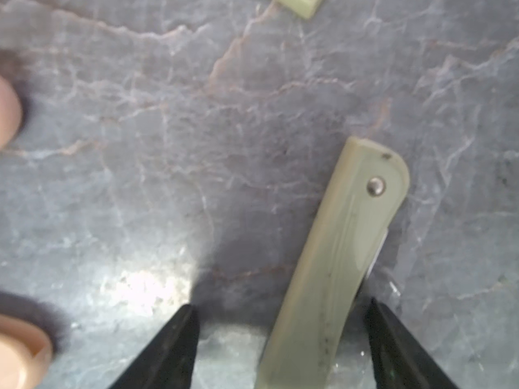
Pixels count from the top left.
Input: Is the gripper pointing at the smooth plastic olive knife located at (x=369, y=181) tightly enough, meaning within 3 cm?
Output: No
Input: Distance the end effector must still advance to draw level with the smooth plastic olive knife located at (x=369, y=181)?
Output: 0.3 in
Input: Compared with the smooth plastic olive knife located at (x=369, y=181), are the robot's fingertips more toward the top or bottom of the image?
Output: Bottom
